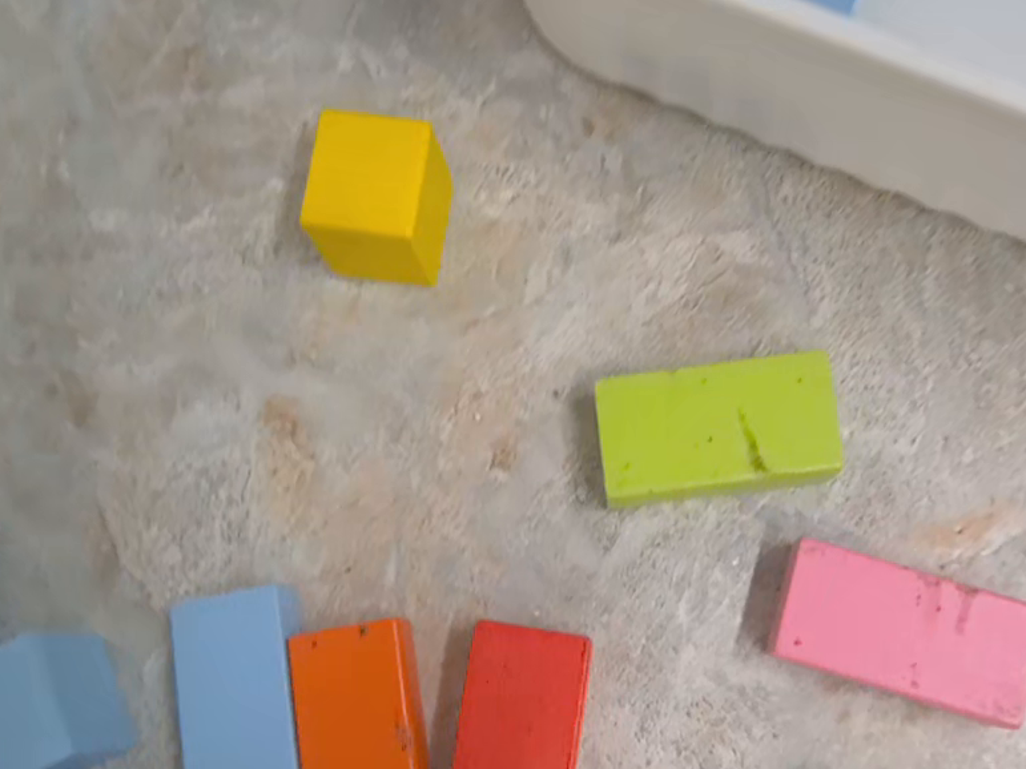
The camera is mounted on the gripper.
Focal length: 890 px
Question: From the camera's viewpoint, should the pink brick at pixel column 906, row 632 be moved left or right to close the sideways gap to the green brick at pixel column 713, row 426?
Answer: Left

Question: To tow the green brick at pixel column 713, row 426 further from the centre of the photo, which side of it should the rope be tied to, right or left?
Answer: Right

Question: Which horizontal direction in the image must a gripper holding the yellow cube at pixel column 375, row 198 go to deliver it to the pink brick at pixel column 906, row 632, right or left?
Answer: Right

